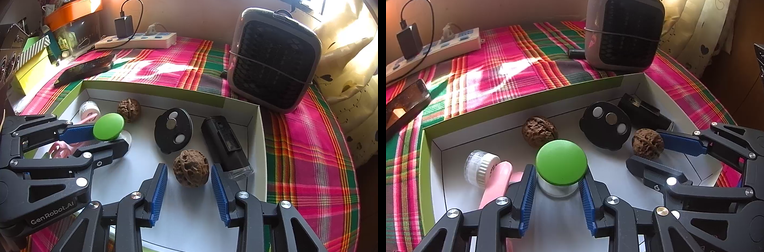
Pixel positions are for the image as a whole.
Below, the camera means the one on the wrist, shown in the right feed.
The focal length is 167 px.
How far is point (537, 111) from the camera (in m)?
0.15
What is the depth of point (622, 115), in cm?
14.3
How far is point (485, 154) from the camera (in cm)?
11.0
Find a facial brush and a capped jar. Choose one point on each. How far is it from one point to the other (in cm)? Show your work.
Facial brush: pixel (498, 180), depth ≈ 9.8 cm
Capped jar: pixel (561, 168), depth ≈ 10.0 cm
Gap across the image ≈ 4.0 cm
Depth gap = 10.0 − 9.8 = 0.2 cm
Straight-line distance = √(gap across the image² + depth gap²) = √(4.0² + 0.2²) = 4.0 cm
